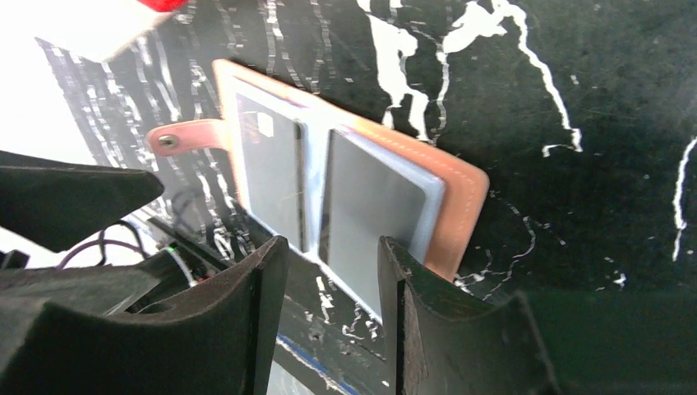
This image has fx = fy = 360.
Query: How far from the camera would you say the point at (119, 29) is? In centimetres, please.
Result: roughly 19.0 cm
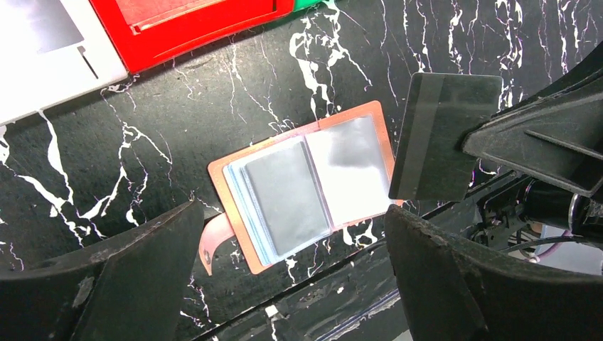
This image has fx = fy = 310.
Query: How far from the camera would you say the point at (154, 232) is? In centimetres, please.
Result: roughly 10.3 cm
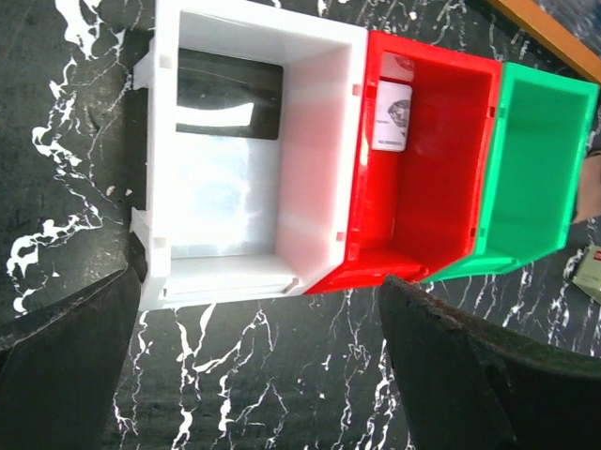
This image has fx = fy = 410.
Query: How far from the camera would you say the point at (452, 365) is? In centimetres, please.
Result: roughly 9.4 cm
